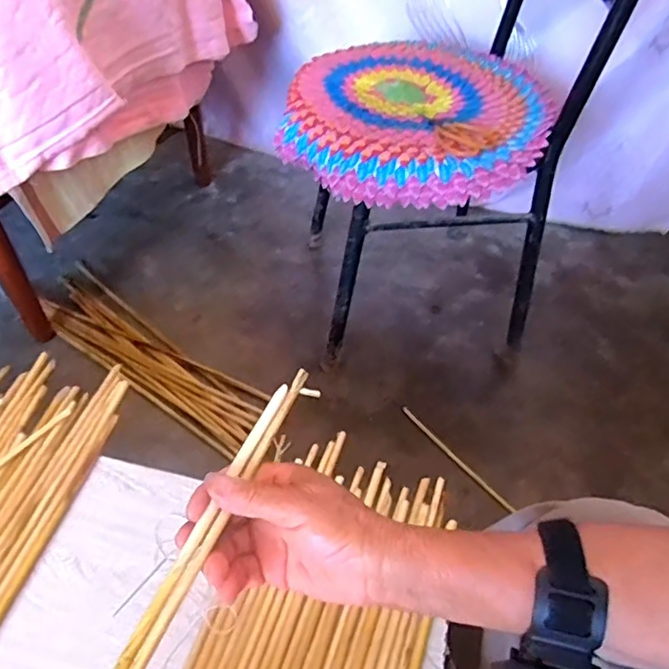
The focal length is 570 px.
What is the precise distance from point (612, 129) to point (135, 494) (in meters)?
1.10

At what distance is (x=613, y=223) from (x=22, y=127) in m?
1.12

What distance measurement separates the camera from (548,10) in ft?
3.13

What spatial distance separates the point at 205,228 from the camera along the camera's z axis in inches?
50.14

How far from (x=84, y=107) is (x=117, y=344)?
40.4 cm

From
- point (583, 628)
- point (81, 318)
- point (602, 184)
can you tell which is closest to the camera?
point (583, 628)

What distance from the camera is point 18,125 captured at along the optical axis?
2.261 ft

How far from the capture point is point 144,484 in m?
0.52

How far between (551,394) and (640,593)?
2.253 ft

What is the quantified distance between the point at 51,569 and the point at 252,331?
2.051 feet

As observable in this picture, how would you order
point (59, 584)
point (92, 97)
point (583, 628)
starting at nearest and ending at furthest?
point (583, 628), point (59, 584), point (92, 97)

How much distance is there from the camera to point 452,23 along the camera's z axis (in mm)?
1082

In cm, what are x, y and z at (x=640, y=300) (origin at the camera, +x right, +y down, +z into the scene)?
(60.8, -6.8, 112.6)

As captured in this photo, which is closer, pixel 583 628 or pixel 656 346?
pixel 583 628

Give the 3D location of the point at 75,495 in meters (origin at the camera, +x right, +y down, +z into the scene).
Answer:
(-0.232, 0.145, 0.508)

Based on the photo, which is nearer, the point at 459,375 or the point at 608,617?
the point at 608,617

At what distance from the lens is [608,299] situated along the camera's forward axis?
1124 mm

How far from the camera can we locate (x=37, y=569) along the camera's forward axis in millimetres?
469

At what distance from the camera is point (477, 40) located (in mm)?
1080

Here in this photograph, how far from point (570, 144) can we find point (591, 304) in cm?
34.3

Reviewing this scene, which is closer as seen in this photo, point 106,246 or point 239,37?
point 239,37

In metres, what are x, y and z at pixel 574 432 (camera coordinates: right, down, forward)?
(0.392, 0.160, 0.928)

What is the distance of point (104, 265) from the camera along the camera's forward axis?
1168 mm
